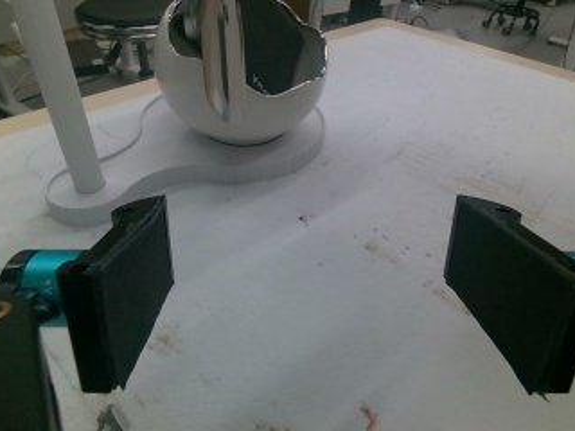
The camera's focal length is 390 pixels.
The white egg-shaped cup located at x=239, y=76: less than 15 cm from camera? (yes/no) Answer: no
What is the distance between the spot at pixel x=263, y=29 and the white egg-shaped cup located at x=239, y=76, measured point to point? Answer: 7.0 cm
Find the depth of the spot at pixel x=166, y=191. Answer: 29.2 cm
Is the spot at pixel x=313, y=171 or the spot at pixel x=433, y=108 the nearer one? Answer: the spot at pixel x=313, y=171
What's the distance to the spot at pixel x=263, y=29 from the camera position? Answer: 29.7 cm
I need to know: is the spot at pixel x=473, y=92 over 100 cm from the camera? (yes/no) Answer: no
